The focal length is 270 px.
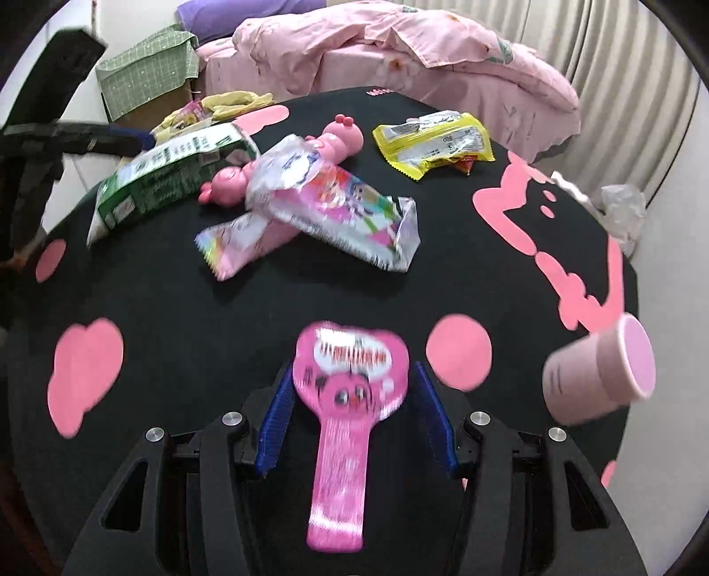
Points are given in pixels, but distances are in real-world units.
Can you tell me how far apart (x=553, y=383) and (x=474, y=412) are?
0.326ft

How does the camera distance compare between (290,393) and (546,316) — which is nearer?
(290,393)

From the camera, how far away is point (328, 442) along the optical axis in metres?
0.097

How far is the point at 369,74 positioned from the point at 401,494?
626 mm

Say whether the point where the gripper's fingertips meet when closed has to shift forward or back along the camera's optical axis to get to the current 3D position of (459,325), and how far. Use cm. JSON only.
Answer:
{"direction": "forward", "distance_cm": 2.4}

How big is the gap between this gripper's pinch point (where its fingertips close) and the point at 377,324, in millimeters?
30

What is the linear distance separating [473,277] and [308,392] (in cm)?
13.0

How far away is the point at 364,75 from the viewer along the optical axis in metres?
0.425

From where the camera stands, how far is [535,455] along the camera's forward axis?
59mm

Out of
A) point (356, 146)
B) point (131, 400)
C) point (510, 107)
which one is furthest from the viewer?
point (510, 107)

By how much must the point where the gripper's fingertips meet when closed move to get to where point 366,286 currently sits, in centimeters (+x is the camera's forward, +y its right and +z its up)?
(2.9, 0.5, 4.3)

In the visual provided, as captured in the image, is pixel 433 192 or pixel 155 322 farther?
pixel 433 192

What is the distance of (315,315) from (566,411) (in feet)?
0.533

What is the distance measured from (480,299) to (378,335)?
0.083m

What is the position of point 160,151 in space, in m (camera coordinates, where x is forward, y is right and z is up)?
(0.169, -0.171, 0.128)

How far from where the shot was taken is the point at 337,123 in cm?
19.8

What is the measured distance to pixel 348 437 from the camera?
99mm

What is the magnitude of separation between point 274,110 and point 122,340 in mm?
298

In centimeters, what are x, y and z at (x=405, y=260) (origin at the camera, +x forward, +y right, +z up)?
(15.4, 2.9, 2.2)

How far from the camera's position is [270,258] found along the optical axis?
0.522 feet

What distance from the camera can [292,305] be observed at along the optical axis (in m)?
0.146

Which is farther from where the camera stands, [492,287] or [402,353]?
[492,287]

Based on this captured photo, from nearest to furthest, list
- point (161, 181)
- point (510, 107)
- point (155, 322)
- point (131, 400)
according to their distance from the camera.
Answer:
1. point (131, 400)
2. point (155, 322)
3. point (161, 181)
4. point (510, 107)

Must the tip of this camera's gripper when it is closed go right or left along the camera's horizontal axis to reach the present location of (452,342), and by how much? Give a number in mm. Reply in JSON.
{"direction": "right", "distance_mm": 54}

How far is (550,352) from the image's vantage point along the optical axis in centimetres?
15.1

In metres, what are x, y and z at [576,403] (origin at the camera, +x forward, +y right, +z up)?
(0.111, 0.128, -0.061)

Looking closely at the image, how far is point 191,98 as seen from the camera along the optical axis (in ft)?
3.795
